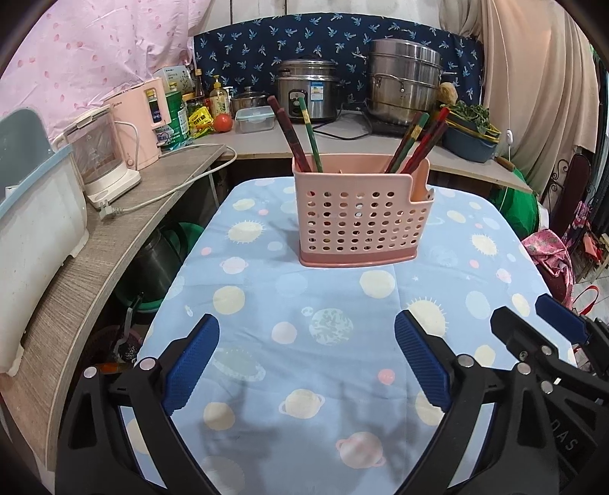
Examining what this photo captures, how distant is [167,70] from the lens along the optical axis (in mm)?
686

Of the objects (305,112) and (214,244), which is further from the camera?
(214,244)

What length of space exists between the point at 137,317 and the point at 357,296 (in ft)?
1.794

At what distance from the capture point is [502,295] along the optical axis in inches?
10.67

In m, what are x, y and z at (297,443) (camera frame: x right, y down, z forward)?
(-0.008, 0.192, 0.169)

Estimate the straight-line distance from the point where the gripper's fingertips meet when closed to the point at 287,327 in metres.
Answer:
0.155

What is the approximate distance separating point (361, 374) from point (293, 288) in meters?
0.146

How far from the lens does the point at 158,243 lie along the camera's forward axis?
50.8 cm

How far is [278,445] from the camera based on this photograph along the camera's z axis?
16.7 cm

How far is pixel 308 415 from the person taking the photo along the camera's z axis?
7.58 inches

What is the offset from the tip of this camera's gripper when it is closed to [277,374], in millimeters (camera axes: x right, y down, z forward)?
(-30, 104, 97)

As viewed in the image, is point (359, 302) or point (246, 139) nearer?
point (359, 302)

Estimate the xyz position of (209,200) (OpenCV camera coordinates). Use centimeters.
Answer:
(-30.1, -14.5, 68.3)

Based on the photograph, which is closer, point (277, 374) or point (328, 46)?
point (277, 374)

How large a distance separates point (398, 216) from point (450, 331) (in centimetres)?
16.7

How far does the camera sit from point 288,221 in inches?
16.76

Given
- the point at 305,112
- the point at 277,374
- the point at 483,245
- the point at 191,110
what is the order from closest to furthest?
1. the point at 277,374
2. the point at 305,112
3. the point at 483,245
4. the point at 191,110

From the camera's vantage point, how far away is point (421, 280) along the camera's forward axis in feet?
1.019

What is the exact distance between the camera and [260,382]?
0.220m

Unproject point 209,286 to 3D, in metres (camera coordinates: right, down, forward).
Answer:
(-0.139, 0.058, 0.318)

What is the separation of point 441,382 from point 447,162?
2.394ft

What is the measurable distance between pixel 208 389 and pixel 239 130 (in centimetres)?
85.3

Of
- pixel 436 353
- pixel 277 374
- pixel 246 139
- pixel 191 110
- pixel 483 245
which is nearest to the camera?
pixel 436 353

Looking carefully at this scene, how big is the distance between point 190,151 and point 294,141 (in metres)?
0.508

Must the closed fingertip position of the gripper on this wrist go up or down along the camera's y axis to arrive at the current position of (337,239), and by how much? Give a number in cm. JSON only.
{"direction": "up", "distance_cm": 4.5}

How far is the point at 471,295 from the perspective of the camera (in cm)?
28.1

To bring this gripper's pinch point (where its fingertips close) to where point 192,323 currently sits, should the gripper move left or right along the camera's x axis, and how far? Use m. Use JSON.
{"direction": "left", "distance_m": 0.148}
